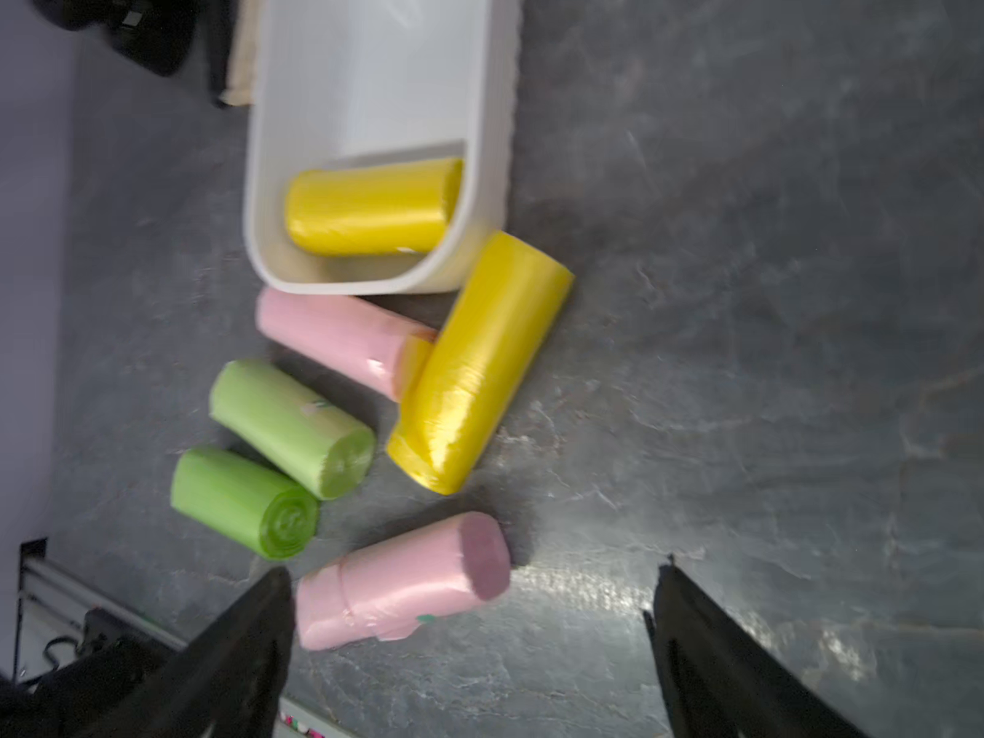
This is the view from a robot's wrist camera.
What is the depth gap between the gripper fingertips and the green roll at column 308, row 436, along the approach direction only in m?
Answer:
Roughly 0.150 metres
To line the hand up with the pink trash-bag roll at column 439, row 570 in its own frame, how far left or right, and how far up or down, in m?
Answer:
0.015 metres to the left, 0.092 metres down
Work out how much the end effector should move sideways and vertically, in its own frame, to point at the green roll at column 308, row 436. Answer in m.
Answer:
0.102 metres to the left, 0.068 metres down
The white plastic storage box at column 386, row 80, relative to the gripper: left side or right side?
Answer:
Left
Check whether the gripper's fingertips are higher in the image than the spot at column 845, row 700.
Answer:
Yes
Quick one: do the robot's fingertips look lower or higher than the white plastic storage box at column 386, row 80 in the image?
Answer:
Lower
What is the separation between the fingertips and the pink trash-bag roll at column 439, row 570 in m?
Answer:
Roughly 0.122 metres
